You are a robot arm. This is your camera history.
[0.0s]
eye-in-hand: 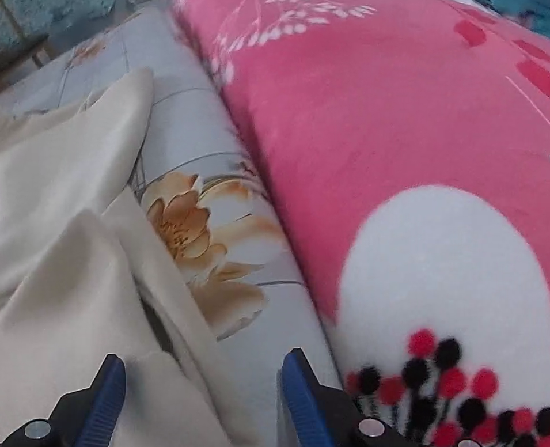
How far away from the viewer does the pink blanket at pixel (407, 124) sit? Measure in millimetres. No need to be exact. 176 millimeters
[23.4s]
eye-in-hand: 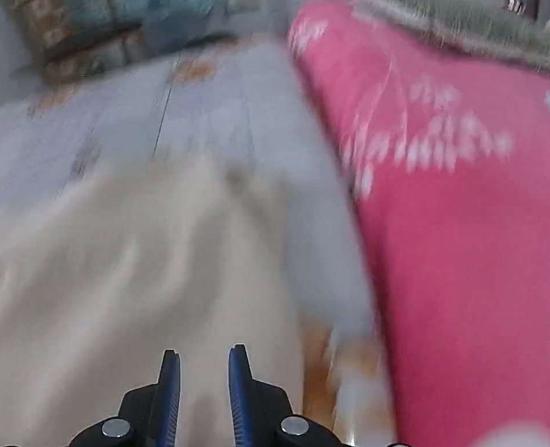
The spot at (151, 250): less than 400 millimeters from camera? Yes
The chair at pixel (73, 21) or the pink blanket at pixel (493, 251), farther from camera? The chair
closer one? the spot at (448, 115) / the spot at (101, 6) The spot at (448, 115)
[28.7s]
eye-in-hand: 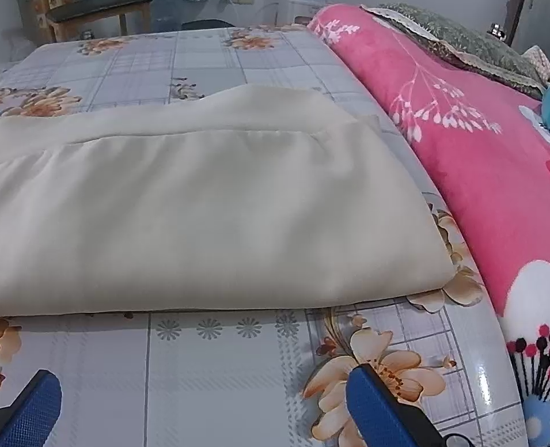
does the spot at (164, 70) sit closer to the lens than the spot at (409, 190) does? No
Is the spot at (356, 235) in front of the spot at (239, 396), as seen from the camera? No
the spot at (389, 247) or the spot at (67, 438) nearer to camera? The spot at (67, 438)
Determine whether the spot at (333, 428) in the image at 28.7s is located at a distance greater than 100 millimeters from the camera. Yes
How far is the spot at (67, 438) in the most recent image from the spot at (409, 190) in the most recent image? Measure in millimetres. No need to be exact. 292 millimeters
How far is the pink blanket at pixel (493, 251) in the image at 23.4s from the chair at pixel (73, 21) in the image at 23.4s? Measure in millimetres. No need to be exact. 2023 millimeters
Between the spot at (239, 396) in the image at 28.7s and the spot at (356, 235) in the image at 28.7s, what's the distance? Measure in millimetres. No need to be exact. 128 millimeters
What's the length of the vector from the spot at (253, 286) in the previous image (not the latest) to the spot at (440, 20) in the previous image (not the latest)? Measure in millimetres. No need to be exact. 503 millimeters
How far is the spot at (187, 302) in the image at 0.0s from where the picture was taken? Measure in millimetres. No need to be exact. 137 millimeters
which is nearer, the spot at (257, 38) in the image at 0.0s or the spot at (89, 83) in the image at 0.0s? The spot at (257, 38) in the image at 0.0s
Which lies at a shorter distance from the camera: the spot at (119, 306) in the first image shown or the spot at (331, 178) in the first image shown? The spot at (119, 306) in the first image shown
